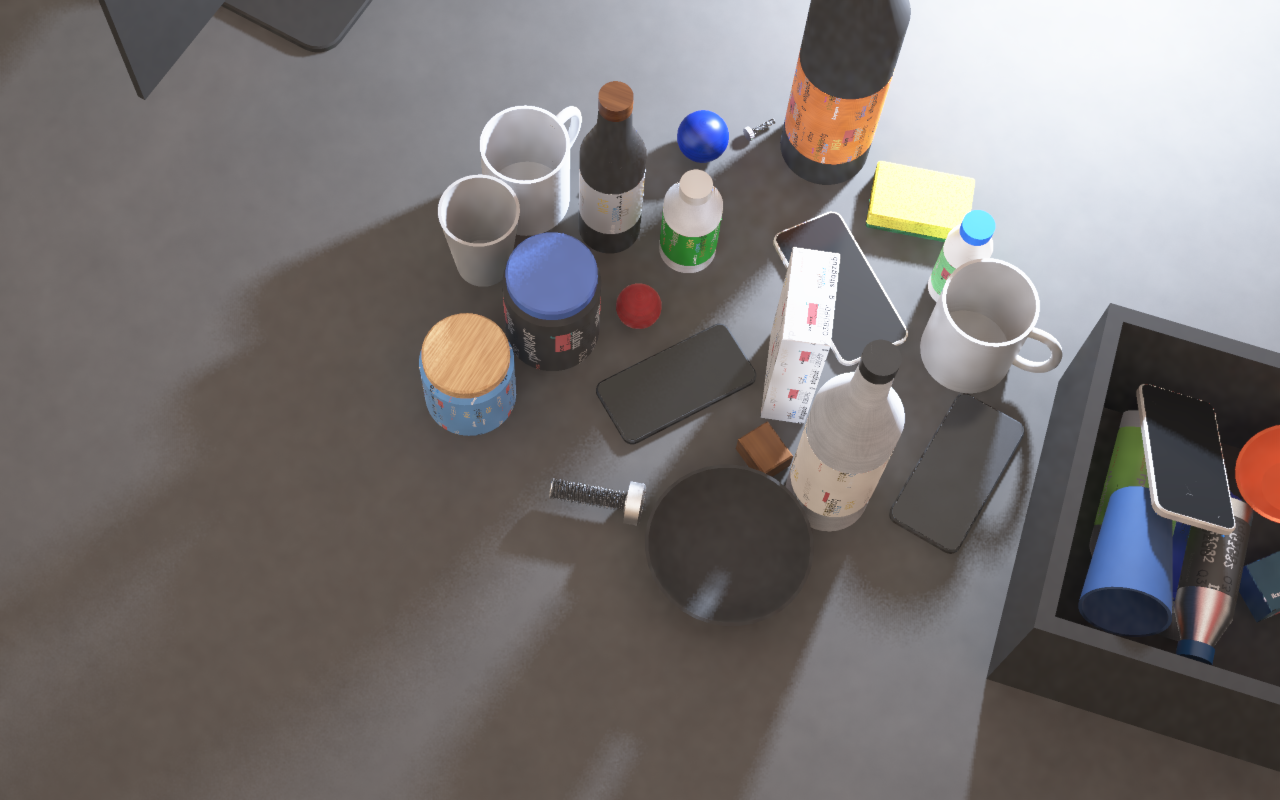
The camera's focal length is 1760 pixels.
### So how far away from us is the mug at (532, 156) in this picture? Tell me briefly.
Approximately 1.71 m.

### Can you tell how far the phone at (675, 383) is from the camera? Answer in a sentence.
The camera is 1.63 m from the phone at (675, 383).

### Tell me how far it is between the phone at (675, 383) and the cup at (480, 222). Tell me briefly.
Just about 0.24 m.

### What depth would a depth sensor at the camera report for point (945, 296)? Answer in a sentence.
It's roughly 1.57 m from the lens.

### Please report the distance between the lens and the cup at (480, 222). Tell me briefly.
Roughly 1.66 m.

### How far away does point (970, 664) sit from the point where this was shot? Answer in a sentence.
It's about 1.55 m away.

